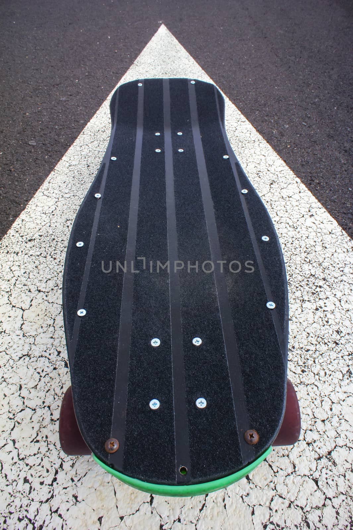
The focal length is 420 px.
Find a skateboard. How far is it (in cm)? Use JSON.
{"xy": [173, 304], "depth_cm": 49.5}
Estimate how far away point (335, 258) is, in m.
0.669
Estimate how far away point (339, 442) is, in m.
0.489
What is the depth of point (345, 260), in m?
0.667
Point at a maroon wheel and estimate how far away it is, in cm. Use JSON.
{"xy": [70, 429], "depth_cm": 44.0}
